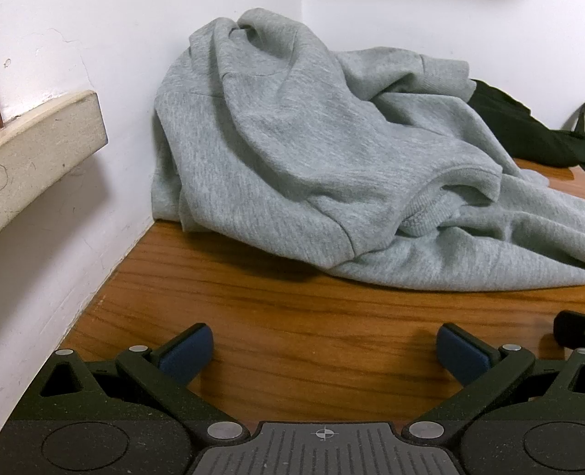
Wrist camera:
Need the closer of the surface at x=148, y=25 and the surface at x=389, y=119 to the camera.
the surface at x=148, y=25
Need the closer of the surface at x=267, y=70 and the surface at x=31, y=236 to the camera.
the surface at x=31, y=236
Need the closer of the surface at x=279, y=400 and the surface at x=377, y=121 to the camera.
the surface at x=279, y=400
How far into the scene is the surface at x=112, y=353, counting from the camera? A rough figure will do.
15 cm
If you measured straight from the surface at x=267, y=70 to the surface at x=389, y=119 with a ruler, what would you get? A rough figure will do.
13 cm
